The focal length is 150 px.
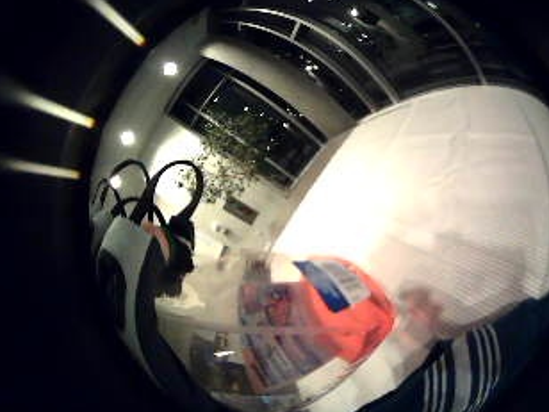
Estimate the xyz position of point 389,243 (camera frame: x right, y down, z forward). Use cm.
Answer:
(17.9, 6.3, 17.7)

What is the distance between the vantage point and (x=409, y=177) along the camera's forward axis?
0.192 meters

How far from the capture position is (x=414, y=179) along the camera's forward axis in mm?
177

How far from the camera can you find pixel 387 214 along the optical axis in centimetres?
20.9

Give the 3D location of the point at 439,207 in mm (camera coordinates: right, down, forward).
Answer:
(230, 3, 112)

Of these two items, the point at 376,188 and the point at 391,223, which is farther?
the point at 376,188

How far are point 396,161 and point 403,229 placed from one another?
184mm

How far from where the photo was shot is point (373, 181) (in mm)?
296

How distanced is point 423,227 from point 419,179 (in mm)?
102

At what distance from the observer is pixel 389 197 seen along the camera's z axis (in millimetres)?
224

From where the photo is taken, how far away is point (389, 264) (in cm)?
15.8

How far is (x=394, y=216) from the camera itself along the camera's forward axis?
0.629 ft

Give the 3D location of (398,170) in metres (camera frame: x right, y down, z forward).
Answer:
(0.260, -0.081, 0.227)

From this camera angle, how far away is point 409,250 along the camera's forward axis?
13.8cm

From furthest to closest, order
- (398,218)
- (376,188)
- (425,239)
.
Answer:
(376,188), (398,218), (425,239)

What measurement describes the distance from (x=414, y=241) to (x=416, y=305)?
3.77 inches

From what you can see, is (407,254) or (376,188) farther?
(376,188)

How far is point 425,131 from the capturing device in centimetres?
18.0

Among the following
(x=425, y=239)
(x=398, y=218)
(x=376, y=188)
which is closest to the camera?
(x=425, y=239)

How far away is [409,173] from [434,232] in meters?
0.144

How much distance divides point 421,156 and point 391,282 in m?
0.260

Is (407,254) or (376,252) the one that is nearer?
(407,254)

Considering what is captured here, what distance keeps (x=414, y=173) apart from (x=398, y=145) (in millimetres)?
137
